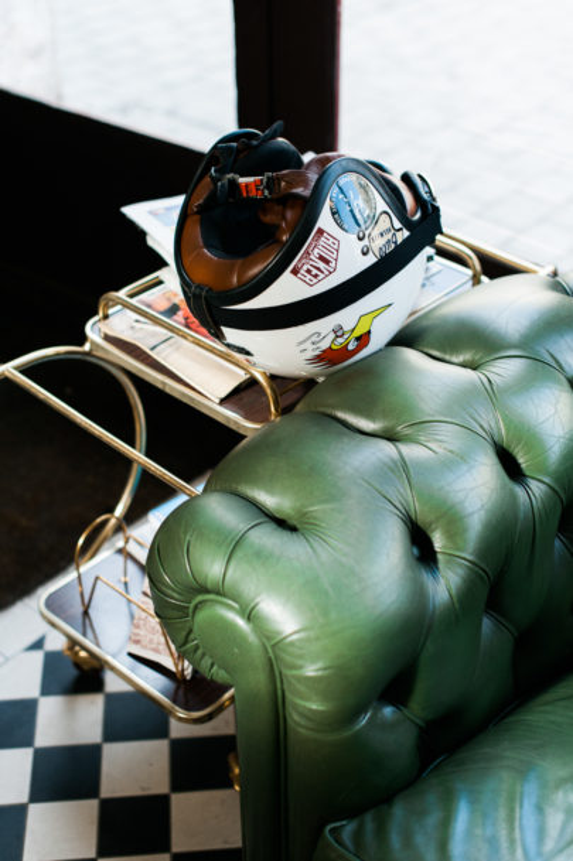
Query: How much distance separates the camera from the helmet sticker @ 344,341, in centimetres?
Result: About 141.4 centimetres.
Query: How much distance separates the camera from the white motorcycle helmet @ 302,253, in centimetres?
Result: About 134.3 centimetres.
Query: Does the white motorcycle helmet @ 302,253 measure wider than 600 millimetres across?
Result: No.
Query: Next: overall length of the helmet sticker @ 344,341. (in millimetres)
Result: About 104 millimetres.
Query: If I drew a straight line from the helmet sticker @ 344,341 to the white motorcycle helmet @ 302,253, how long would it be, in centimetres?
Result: About 11.7 centimetres.
